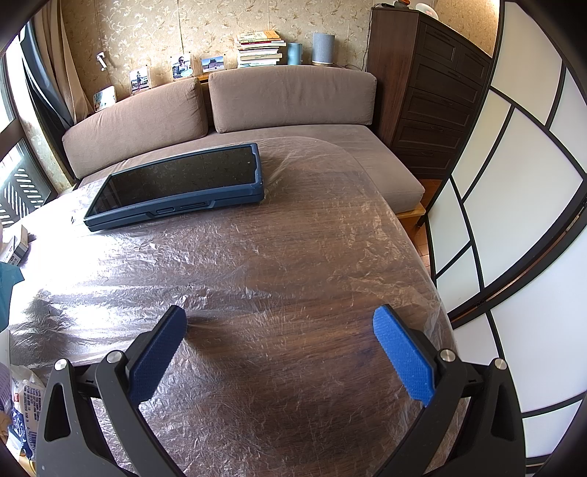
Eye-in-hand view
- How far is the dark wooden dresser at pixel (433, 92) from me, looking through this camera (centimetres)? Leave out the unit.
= 87.3
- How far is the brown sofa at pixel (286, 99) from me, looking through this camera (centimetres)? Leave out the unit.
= 100.3
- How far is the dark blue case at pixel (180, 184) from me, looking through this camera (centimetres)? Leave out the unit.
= 14.7
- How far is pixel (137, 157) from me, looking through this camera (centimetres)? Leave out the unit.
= 100.9
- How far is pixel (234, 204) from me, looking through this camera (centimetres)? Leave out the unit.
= 15.4
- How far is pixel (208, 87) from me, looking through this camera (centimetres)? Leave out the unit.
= 91.3
